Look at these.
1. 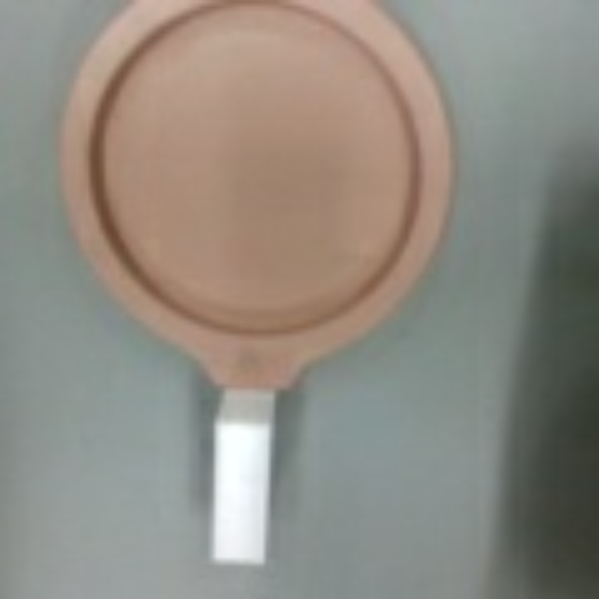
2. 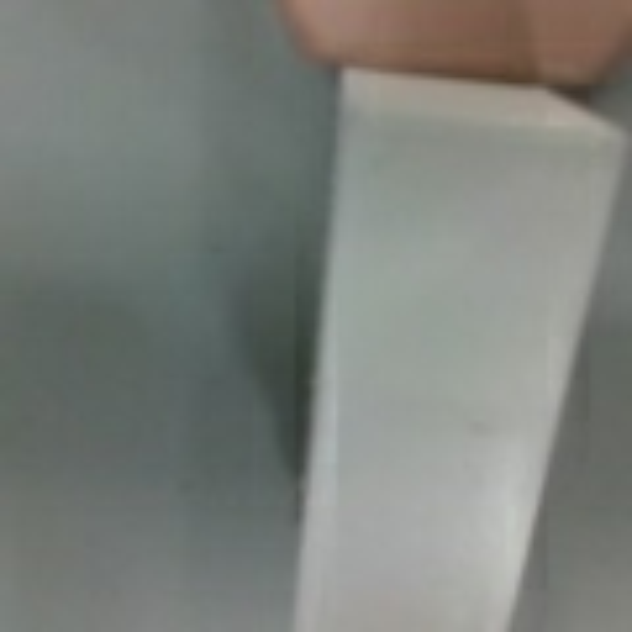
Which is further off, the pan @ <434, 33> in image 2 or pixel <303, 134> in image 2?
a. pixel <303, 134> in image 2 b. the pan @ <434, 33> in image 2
a
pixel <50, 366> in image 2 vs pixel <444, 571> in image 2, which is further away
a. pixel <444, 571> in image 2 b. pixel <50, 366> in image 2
b
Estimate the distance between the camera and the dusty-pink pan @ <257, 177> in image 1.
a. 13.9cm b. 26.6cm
b
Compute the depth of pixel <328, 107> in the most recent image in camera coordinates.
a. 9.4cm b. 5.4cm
a
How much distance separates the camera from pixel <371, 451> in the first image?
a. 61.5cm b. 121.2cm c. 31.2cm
c
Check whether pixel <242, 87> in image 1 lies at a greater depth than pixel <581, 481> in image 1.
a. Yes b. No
b
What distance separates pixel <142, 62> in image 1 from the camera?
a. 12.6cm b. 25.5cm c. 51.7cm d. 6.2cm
b
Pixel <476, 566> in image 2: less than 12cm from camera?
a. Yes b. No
a
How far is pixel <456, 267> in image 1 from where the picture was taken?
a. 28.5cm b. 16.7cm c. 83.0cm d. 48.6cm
a
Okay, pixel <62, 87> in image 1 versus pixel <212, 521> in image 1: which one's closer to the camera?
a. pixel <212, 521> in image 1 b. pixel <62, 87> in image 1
b
